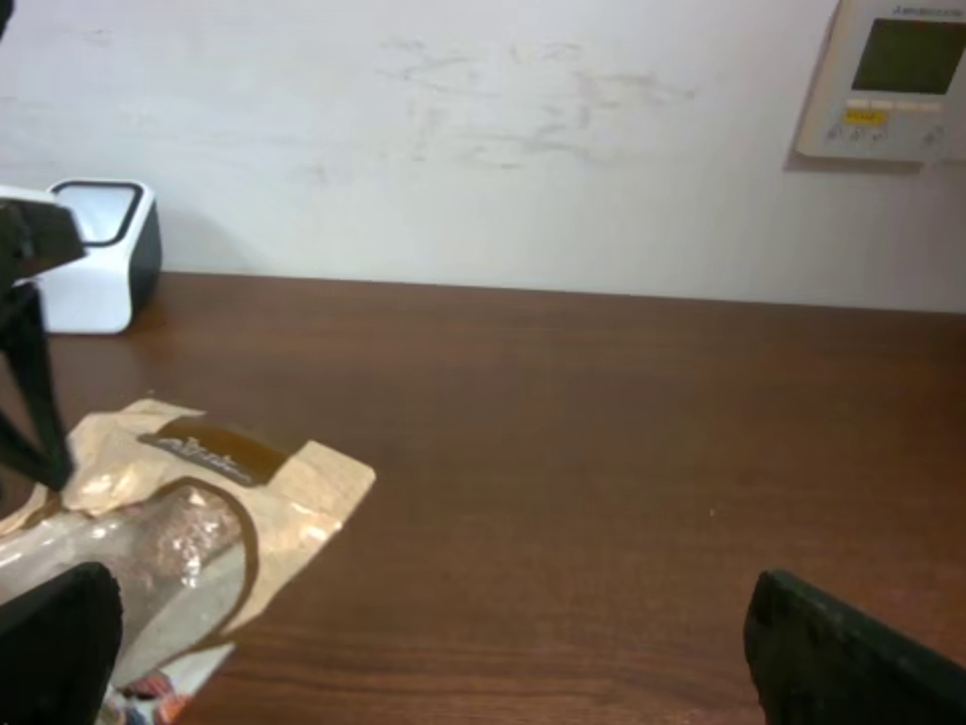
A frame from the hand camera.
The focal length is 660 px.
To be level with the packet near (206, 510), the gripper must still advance 175 millimeters.
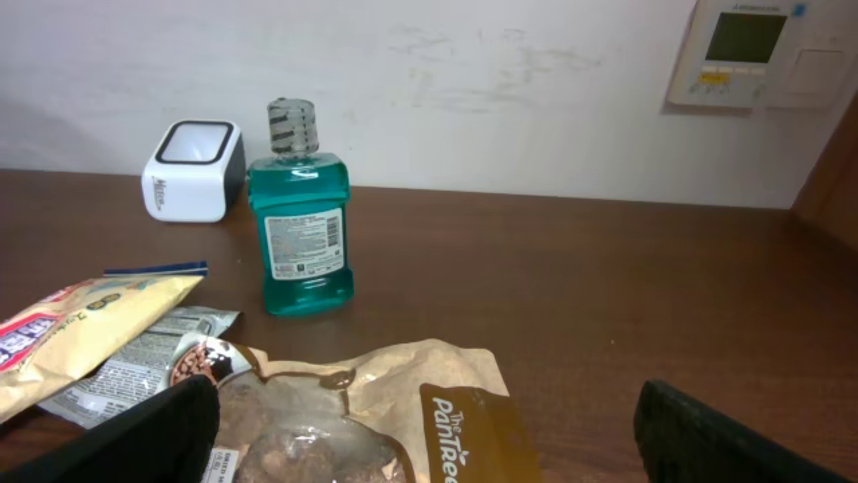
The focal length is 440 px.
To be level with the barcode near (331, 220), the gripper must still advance 246 millimeters.
